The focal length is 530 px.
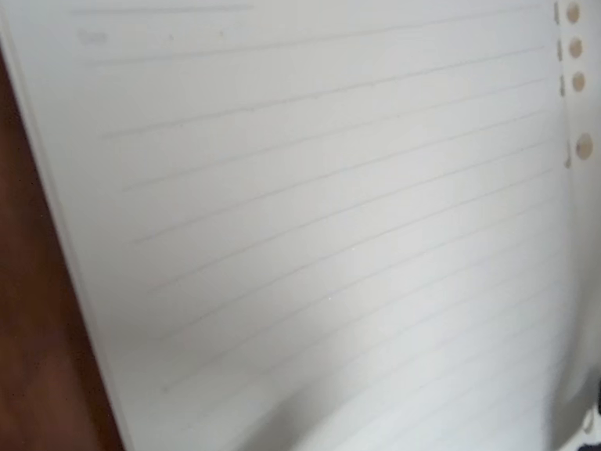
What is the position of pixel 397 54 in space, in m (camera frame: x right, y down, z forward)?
(0.022, -0.036, 0.119)

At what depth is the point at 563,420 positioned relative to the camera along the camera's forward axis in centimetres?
16.9

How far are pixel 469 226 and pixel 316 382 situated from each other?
56 mm

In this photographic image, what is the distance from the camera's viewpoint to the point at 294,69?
0.105 meters

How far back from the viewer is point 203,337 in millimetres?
99

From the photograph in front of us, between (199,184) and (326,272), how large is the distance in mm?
33

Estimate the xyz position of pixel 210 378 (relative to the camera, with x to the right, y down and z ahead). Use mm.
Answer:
(-17, 27, 100)

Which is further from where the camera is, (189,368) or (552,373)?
(552,373)

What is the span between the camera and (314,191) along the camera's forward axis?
109 millimetres

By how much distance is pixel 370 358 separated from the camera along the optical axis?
0.121m

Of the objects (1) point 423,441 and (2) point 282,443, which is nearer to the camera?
(2) point 282,443

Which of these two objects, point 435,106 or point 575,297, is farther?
point 575,297

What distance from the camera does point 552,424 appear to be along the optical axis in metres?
0.164

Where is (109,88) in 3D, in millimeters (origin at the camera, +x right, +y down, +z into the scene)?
(-31, -21, 86)

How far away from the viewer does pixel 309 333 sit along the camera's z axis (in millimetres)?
111

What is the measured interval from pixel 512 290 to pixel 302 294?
7.1 cm

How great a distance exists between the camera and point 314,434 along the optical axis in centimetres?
11.4

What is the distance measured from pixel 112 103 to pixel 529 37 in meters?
0.116

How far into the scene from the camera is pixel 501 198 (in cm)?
14.2

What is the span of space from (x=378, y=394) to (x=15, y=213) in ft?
0.276

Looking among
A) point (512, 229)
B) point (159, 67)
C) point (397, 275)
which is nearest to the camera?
point (159, 67)

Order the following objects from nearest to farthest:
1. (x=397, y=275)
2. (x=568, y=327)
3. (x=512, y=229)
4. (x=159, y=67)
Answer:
(x=159, y=67), (x=397, y=275), (x=512, y=229), (x=568, y=327)

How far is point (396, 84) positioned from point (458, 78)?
21 mm
